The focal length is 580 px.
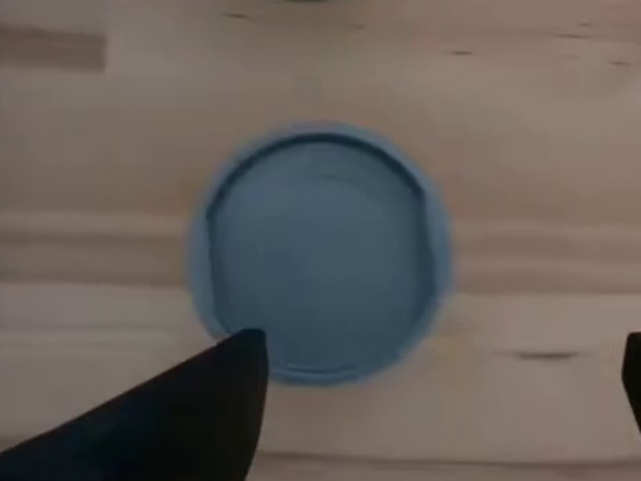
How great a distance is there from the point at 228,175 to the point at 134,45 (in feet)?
0.278

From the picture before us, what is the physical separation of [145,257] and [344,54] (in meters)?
0.098

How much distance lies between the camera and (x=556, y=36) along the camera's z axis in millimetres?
208

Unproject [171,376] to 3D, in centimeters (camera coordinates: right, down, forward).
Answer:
(-2.1, 1.9, 8.5)

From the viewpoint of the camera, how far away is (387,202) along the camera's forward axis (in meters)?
0.151

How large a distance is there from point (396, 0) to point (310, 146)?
8.9 centimetres

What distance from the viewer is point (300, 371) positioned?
0.145 metres

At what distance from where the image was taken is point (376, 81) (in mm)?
206

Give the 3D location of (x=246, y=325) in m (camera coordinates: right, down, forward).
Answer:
(-0.018, 0.021, 0.146)

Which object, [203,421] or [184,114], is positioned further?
[184,114]

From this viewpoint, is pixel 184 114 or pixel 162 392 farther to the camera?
pixel 184 114

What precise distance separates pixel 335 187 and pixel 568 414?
12.6 cm

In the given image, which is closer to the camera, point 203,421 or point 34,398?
point 203,421

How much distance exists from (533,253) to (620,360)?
52 millimetres

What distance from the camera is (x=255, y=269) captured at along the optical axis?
14.8 cm

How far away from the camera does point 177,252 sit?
0.202 m

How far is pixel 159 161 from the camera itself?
0.669ft

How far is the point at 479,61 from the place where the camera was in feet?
0.678

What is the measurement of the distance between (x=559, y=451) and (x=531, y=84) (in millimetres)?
136

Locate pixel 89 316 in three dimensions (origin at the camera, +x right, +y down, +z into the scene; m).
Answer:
(-0.075, 0.025, 0.200)

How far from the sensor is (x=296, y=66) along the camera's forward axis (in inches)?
8.12
